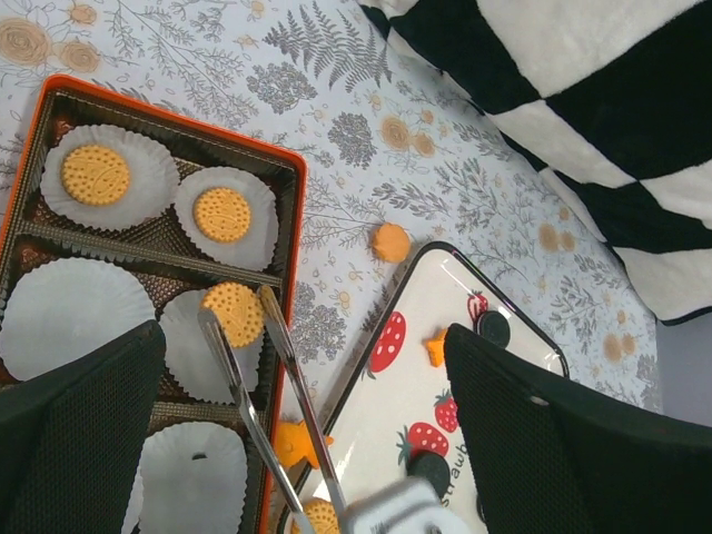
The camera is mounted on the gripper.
Give me the range from the camera to the orange box @ 289,223. Give it in inches.
Around 15.6 inches

which is deeper the golden cookie @ 233,313 or point 691,83
Point 691,83

Distance of the orange box @ 289,223 relative to point 594,372? Give it in inches.
Around 19.1 inches

